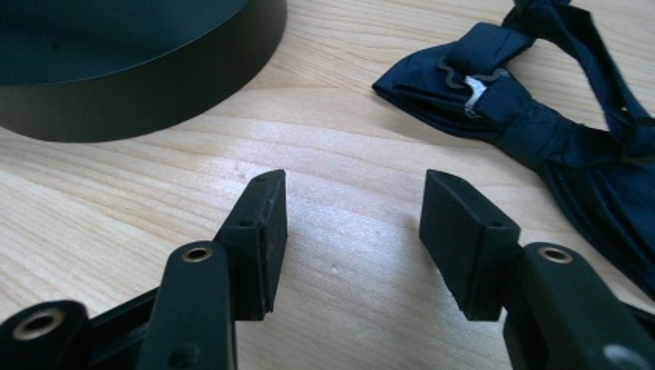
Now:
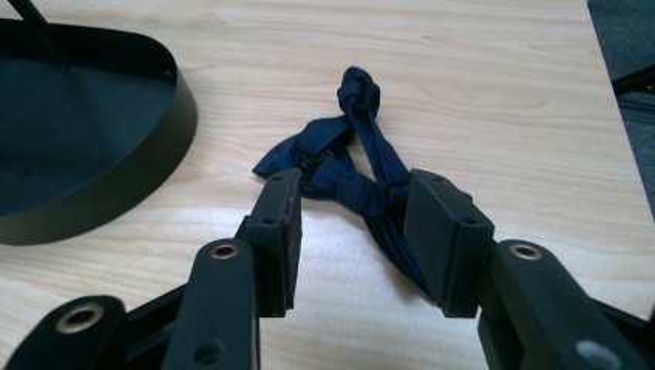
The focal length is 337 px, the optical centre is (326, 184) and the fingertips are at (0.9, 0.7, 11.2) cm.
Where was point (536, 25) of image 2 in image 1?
out of view
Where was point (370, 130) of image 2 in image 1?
[590, 42]
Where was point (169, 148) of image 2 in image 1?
[251, 42]
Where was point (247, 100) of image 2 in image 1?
[354, 0]
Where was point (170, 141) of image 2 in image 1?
[253, 33]
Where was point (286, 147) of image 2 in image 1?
[430, 58]
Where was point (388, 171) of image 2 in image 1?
[630, 102]
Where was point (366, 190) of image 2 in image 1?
[563, 129]
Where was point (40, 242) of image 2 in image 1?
[73, 140]
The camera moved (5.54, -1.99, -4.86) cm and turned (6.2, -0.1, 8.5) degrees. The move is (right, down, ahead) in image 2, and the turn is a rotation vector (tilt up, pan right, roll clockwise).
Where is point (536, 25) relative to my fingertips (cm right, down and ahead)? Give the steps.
In image 1: out of view, so can't triangulate
Depth: about 25.6 cm
Right of the camera: about 16.1 cm
Down from the camera: about -12.3 cm
Offset = (right, down, depth) - fingertips = (16.1, -12.3, 25.6) - (0.9, 0.7, 11.2) = (15.2, -13.0, 14.4) cm
Is that point where the fingertips would close? no
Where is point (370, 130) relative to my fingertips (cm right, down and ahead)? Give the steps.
In image 1: (590, 42)
Lens distortion: small
With the camera's turn undone = (590, 42) rotated by (-6.2, 0.1, -8.5) degrees = (559, 48)
Disparity in x = 559 - 370 = 189 px
Pixels from centre = 559 - 326 = 233 px
Depth = (focal length * move right - pixels from centre * move ahead) / disparity = (337 * 5.54 - 233 * (-4.86)) / 189 = (1866.98 - (-1132.38)) / 189 = 2999.36 / 189 = 15.9 cm
Right of the camera = (x - centre x) * depth / focal length = (370 - 326) * 15.9 / 337 = 2.1 cm
Down from the camera = (y - centre y) * depth / focal length = (130 - 184) * 15.9 / 337 = -2.5 cm
Offset = (right, down, depth) - fingertips = (2.1, -2.5, 15.9) - (0.9, 0.7, 11.2) = (1.2, -3.2, 4.7) cm
Is that point where the fingertips would close? no
